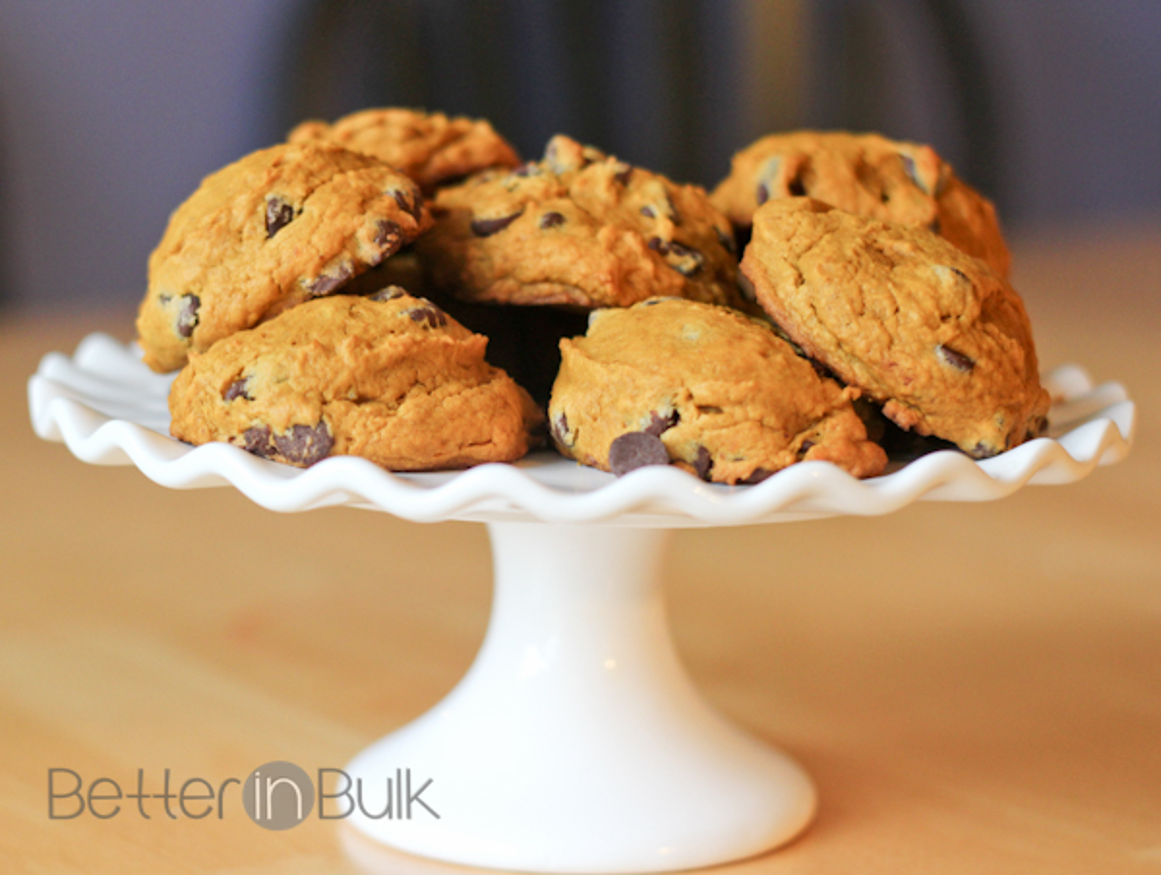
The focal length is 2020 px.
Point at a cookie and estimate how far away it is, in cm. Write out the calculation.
Position in the image: (357, 390)
Endpoints: (175, 382), (531, 401)
Apparent size = √((531 − 175)² + (401 − 382)²) = 357 px
Physical size ≈ 7.2 cm
Depth = focal length × physical size / apparent size = 2020 × 7.2 / 357 = 40.7 cm
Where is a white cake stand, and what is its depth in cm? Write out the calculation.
Position in the image: (571, 622)
Endpoints: (37, 428), (1113, 459)
Apparent size = √((1113 − 37)² + (459 − 428)²) = 1076 px
Physical size ≈ 24.9 cm
Depth = focal length × physical size / apparent size = 2020 × 24.9 / 1076 = 46.7 cm
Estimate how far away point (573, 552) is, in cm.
47.6
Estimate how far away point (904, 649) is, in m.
0.589
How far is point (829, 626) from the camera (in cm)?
60.7
